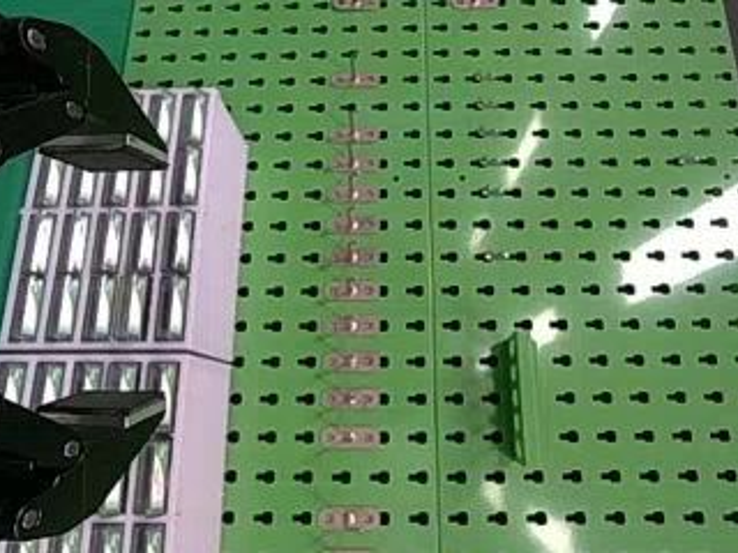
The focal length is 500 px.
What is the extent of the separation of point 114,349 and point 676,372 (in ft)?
2.31

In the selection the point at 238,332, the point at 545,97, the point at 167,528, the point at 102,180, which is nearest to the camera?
the point at 167,528

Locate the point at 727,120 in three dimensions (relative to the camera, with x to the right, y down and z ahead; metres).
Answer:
(0.555, -0.242, 0.752)

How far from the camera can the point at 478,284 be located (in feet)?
2.31

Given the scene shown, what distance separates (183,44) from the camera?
835 mm

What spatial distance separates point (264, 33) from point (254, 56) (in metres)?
0.05

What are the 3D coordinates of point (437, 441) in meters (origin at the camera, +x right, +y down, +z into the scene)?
(0.090, 0.217, 0.651)

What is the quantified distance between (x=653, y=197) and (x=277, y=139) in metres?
0.57

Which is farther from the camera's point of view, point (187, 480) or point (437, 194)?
point (437, 194)

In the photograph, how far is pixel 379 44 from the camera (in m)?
0.82

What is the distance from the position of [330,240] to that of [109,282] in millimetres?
295

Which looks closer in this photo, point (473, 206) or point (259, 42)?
point (473, 206)

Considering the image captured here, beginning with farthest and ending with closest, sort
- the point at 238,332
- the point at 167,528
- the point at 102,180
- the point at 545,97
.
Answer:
the point at 545,97
the point at 238,332
the point at 102,180
the point at 167,528

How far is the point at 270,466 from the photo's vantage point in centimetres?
65.3

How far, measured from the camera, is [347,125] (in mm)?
780

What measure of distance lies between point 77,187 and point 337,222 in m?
0.33

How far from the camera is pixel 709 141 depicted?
745mm

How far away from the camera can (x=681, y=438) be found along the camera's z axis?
2.107 ft

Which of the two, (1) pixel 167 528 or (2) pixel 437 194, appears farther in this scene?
(2) pixel 437 194

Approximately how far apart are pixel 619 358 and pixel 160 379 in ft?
1.90

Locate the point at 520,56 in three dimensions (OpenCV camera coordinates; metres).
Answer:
(0.244, -0.357, 0.799)

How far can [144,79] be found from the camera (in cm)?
82.2

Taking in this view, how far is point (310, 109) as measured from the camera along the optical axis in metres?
0.80
